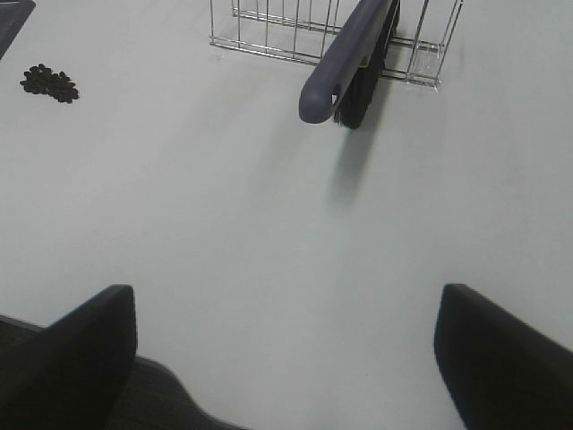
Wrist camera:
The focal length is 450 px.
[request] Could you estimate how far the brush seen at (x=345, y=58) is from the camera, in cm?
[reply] 35.7 centimeters from the camera.
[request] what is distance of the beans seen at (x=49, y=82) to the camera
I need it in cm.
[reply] 51.7 centimeters, roughly.
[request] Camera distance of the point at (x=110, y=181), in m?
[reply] Maybe 0.440 meters.
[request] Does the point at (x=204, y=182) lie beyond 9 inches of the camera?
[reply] yes
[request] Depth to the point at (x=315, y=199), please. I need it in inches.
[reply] Around 17.2 inches.
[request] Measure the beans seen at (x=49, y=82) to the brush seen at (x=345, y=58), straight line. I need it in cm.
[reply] Somewhere around 35.6 centimeters.
